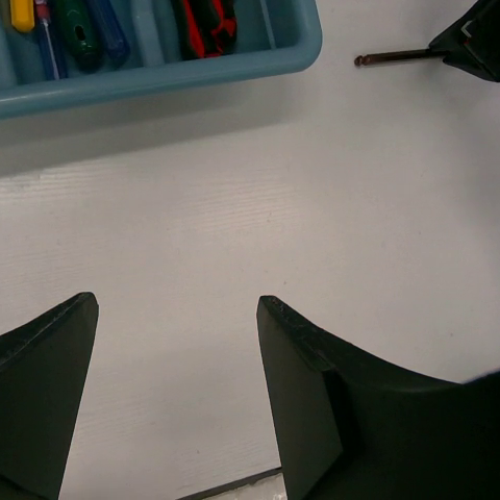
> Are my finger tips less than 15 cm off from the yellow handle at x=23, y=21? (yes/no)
No
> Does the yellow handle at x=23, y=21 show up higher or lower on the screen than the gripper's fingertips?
Higher
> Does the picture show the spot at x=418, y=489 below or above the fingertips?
Below
